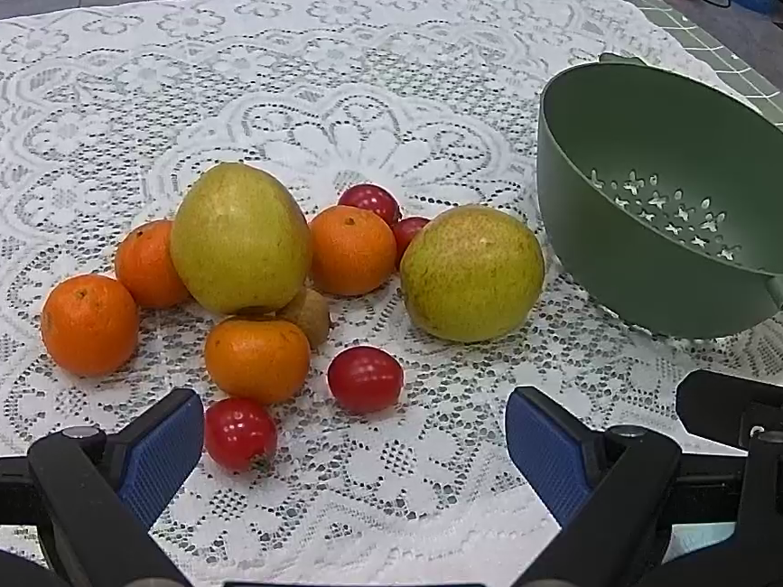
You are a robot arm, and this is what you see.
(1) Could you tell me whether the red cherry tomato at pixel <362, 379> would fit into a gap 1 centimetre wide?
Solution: no
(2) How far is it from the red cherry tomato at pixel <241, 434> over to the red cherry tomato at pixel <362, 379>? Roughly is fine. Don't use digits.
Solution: six centimetres
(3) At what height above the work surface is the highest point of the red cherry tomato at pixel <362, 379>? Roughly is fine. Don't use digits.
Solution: two centimetres
